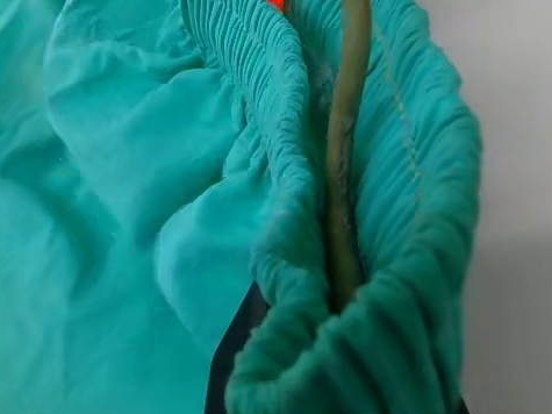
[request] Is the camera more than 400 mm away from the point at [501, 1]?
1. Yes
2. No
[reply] 2
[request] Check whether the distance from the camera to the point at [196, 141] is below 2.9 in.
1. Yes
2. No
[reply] 2
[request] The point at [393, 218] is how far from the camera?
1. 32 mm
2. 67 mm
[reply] 2
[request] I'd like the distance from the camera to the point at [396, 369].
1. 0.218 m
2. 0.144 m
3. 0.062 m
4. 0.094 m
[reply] 3
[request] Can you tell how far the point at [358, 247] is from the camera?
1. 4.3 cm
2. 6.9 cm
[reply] 2
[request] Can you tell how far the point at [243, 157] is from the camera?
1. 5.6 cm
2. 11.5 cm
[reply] 2
